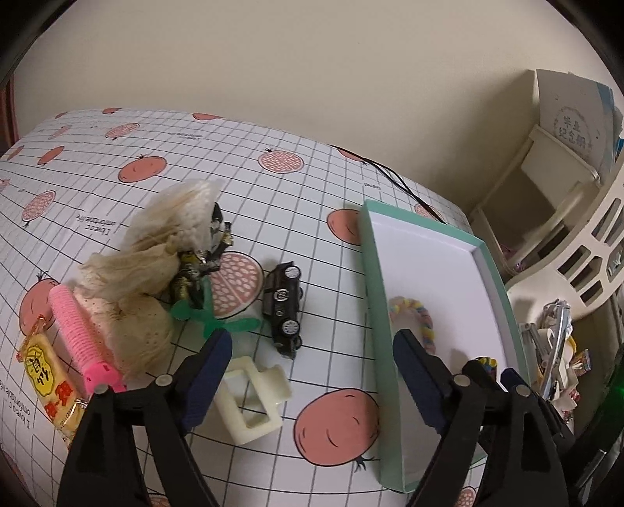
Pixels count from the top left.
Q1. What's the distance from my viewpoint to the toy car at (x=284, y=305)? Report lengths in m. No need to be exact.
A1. 0.16 m

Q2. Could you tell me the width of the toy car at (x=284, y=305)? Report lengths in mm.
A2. 27 mm

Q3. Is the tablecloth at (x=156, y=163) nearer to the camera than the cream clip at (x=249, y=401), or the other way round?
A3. the cream clip

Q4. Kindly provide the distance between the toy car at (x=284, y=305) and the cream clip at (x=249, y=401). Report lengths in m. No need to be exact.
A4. 0.07 m

